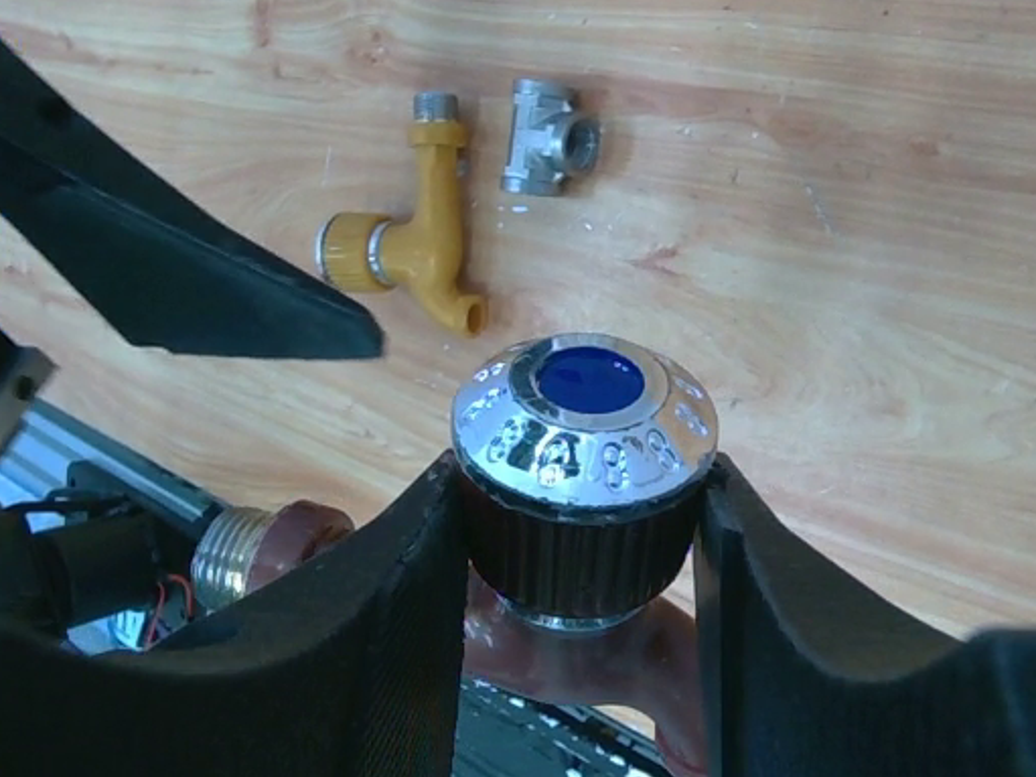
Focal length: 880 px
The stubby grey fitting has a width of 4 centimeters.
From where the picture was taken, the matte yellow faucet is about 39 centimeters away.
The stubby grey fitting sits 35 centimeters from the camera.
